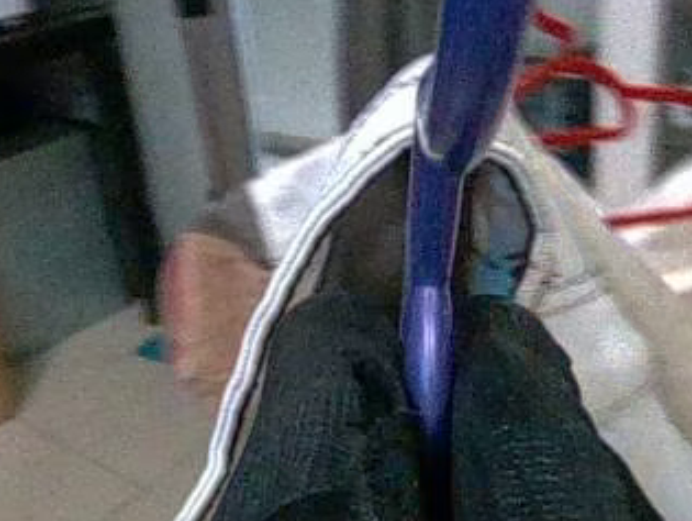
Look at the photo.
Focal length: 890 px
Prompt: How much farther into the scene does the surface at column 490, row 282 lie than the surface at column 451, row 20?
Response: It's 4.0 cm farther away.

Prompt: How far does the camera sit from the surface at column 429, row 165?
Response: It's 7.6 cm away.

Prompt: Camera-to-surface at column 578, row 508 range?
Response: It's about 6.3 cm away.

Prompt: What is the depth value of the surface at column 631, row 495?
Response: Looks like 6.6 cm.

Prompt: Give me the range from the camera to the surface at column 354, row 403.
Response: Roughly 7.2 cm.

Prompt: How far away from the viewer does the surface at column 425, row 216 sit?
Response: I'd say 8.0 cm.

